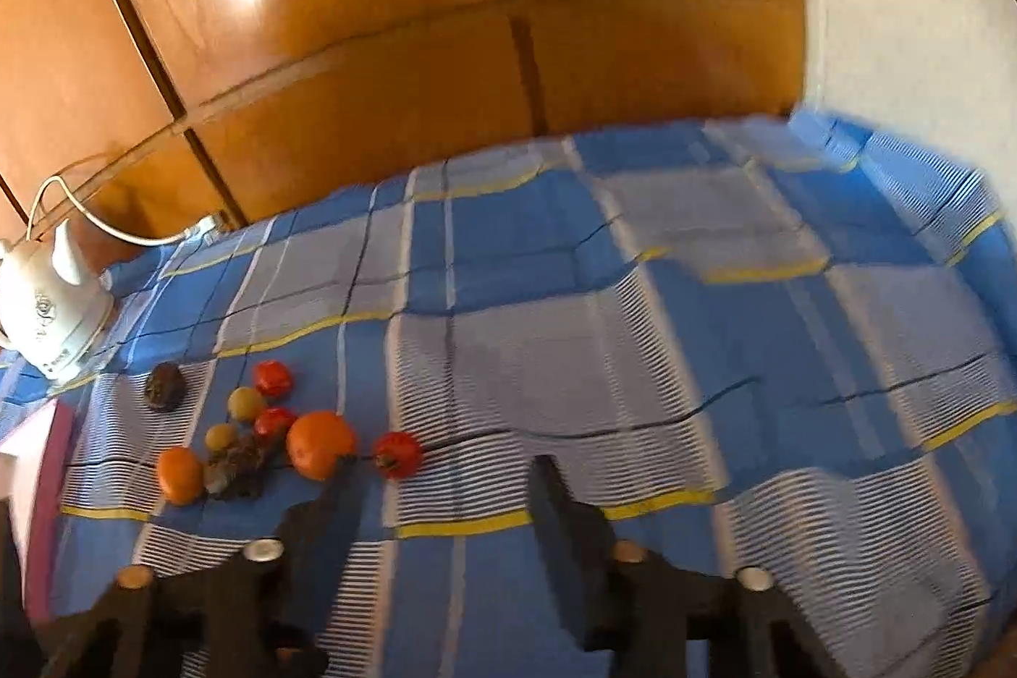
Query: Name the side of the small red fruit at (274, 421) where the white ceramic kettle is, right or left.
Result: left
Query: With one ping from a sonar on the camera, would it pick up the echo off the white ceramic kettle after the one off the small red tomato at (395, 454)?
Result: yes
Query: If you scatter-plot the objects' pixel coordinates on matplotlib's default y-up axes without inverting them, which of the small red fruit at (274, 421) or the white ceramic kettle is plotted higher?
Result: the small red fruit
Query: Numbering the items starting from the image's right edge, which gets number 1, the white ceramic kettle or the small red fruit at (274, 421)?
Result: the small red fruit
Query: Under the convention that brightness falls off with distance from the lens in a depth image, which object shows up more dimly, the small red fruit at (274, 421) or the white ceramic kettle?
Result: the white ceramic kettle
